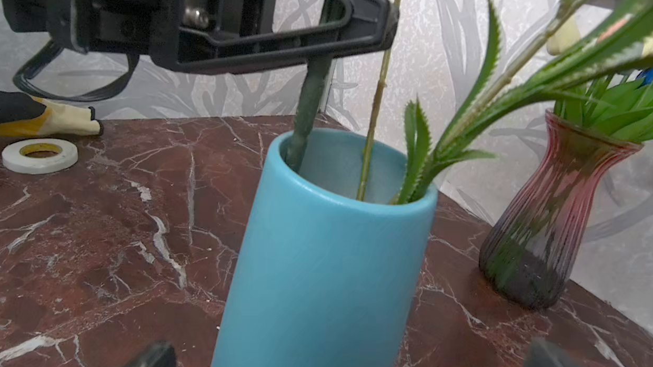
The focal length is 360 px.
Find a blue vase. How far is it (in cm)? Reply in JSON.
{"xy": [329, 263], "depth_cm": 11.9}
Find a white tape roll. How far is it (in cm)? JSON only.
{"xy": [17, 158], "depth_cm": 42.9}
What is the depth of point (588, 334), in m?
0.43
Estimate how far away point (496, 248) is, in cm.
46.1
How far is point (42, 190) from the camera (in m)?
0.41
